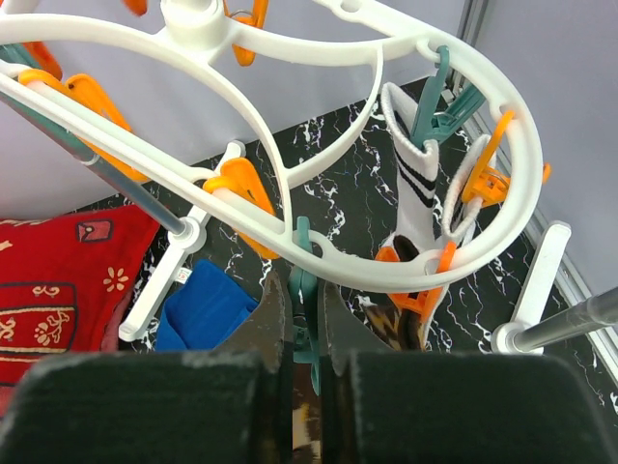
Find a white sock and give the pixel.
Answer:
[413, 193]

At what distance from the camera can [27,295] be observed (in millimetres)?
503

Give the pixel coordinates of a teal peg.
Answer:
[303,234]

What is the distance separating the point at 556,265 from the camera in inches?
20.32

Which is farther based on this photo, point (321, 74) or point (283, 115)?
point (283, 115)

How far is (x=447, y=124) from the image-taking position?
0.621 feet

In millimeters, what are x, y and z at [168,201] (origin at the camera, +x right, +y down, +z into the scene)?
(-258, -62, 673)

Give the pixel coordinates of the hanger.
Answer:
[198,16]

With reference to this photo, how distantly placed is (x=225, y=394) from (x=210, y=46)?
5.78 inches

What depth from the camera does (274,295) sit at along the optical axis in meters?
0.118

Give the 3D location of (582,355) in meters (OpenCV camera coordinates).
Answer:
(0.356, 0.157, 0.493)

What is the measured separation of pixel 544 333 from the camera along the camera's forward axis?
1.255 ft

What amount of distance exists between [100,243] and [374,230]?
422mm

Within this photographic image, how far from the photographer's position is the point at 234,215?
0.128 metres

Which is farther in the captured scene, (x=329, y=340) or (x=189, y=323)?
(x=189, y=323)

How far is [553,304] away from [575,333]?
0.708ft

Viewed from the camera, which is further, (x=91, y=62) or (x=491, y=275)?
(x=491, y=275)

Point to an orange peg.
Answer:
(427, 303)

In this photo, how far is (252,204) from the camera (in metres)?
0.133

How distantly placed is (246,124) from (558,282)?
1.775 ft

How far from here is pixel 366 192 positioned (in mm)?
622
